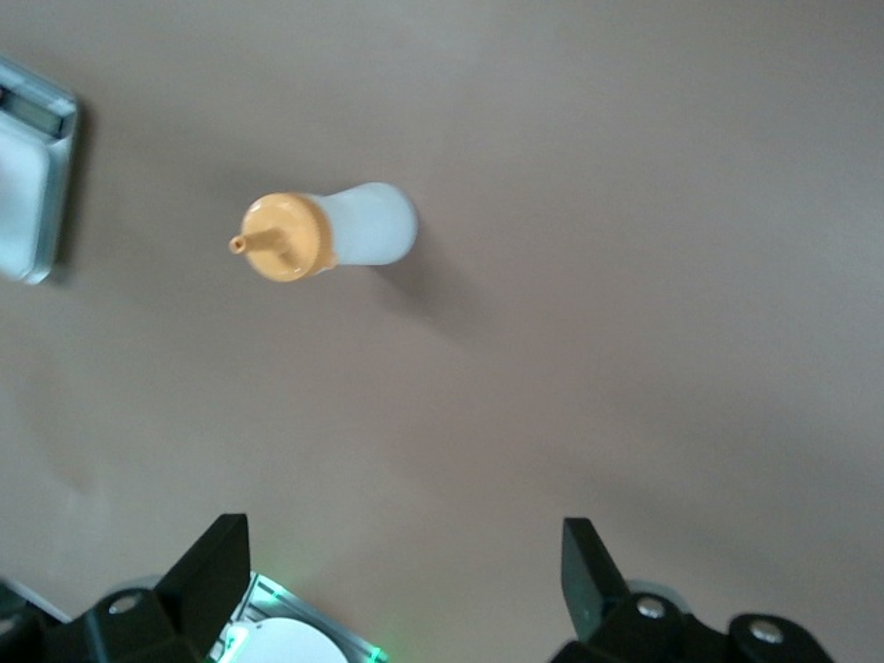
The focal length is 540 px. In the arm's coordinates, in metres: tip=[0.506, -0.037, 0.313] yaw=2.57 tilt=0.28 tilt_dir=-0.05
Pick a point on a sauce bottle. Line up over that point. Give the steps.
Sauce bottle: pixel (332, 235)
Spot straight below the gripper: (518, 314)
Error right in the picture: about -0.102 m
Error up in the picture: about 0.075 m
Picture right, in the arm's axes = (cos(yaw), sin(yaw)) = (cos(2.57), sin(2.57)) = (-0.841, 0.541)
Picture up, in the arm's axes = (-sin(yaw), cos(yaw)) = (-0.541, -0.841)
Move = error right * picture right + error up * picture up = -0.102 * (-0.841, 0.541) + 0.075 * (-0.541, -0.841) = (0.045, -0.118) m
Goal = tip + move = (0.506, -0.037) + (0.045, -0.118) = (0.551, -0.155) m
Length of the move = sqrt(0.045^2 + (-0.118)^2) = 0.126 m
Lined up already (within 0.02 m)? 0.126 >= 0.02, so no
